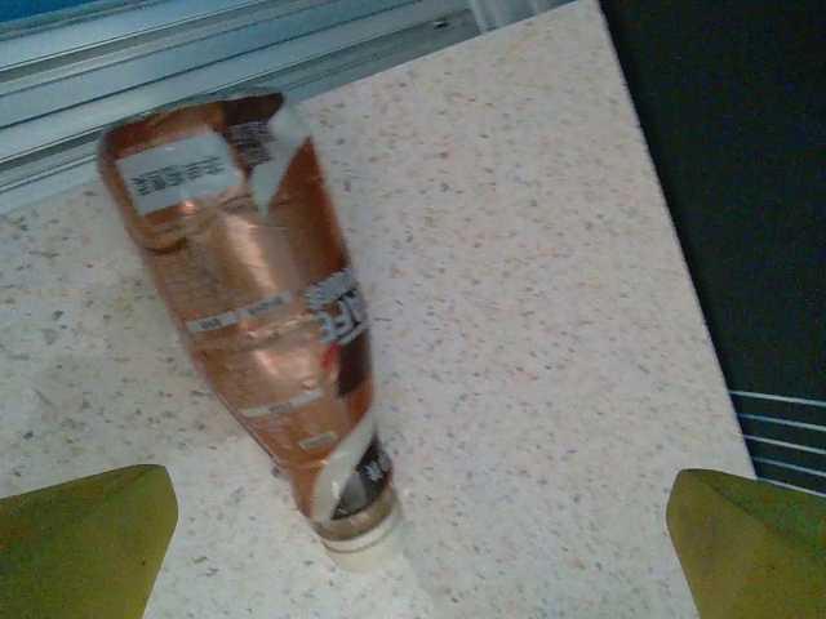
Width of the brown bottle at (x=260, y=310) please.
5.2 centimeters.

